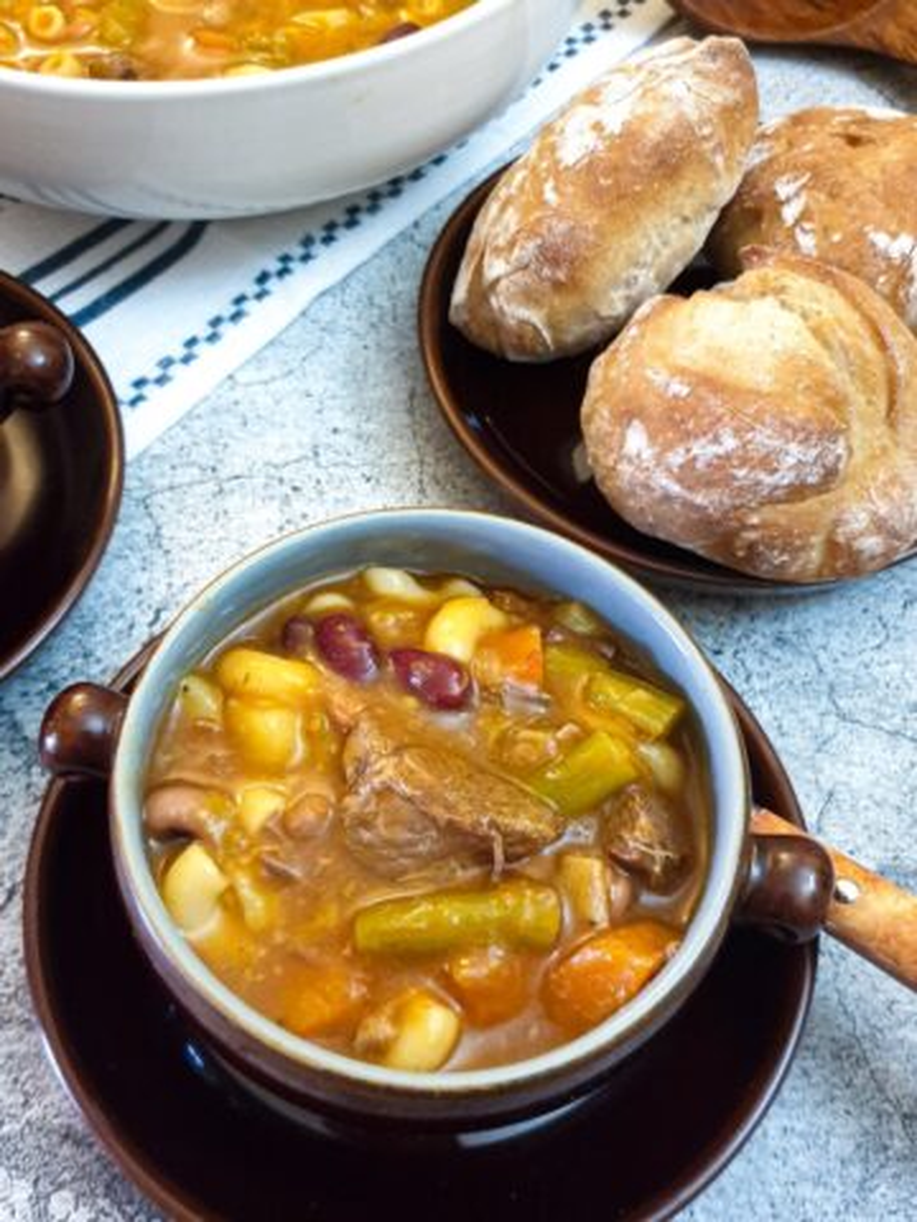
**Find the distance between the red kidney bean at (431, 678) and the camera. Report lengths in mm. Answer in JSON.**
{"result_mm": 413}

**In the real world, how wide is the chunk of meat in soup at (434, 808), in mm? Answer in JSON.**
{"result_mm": 23}

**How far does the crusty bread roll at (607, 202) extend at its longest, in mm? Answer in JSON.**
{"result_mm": 95}

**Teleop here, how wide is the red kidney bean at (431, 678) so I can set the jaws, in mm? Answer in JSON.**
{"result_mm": 9}

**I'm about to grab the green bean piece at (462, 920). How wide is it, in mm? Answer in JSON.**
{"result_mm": 10}

